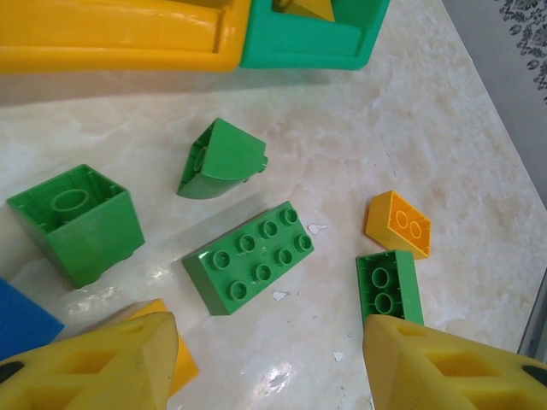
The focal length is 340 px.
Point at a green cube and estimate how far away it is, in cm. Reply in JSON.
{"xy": [79, 215], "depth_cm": 12.3}
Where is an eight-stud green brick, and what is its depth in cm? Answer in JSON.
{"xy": [236, 266], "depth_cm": 15.8}
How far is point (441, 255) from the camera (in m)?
0.296
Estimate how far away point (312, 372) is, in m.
0.187
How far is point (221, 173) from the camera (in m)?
0.153
